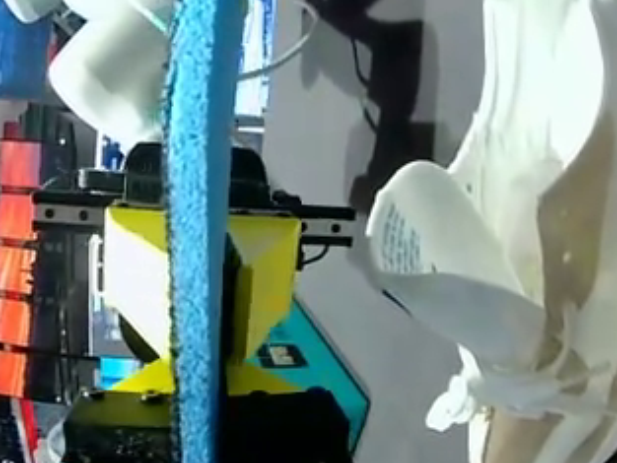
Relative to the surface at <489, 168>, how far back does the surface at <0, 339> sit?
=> By about 494.8cm.
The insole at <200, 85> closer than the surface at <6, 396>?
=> yes
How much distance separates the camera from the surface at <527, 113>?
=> Looks like 18.0cm.
